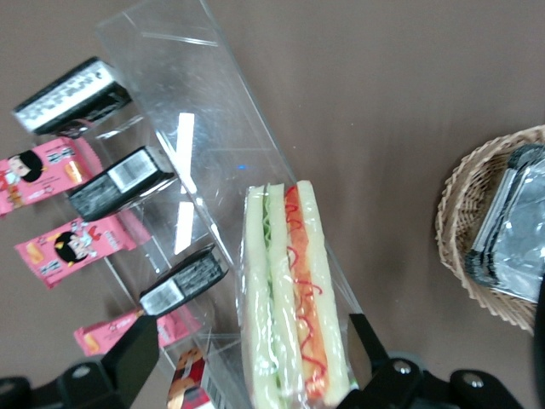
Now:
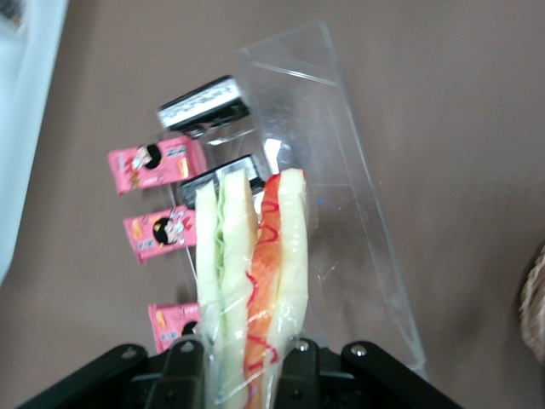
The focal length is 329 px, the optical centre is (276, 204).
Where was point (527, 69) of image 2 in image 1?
[407, 12]
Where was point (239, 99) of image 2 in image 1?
[114, 84]
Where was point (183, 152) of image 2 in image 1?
[68, 154]
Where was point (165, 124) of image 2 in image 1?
[29, 128]
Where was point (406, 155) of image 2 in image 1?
[312, 114]
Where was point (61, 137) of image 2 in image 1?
out of view
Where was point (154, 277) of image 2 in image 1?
[74, 297]
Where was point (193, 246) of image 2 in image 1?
[110, 255]
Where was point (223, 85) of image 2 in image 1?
[90, 70]
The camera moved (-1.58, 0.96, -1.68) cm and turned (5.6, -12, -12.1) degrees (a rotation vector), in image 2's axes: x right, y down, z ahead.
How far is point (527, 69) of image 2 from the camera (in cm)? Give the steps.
Match in image 1: (407, 12)
Lens distortion: small
With the camera's turn undone = (407, 12) rotated by (-5.6, 12, 12.1) degrees = (525, 73)
Parallax in y = 73 - 69 = 4 px, too small to triangulate
Estimated depth ≈ 37.0 cm
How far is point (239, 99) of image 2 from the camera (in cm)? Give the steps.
Match in image 1: (114, 84)
Lens distortion: small
With the camera's turn undone = (114, 84) rotated by (-5.6, 12, 12.1) degrees = (218, 105)
Parallax in x = 218 - 239 = -21 px
Pixels from centre = 218 - 276 = -58 px
Depth = (focal length * move right - pixels from centre * move ahead) / parallax = (329 * (-1.58) - (-58) * (-1.68)) / (-21) = (-519.82 - 97.44) / (-21) = -617.26 / (-21) = 29.4 cm
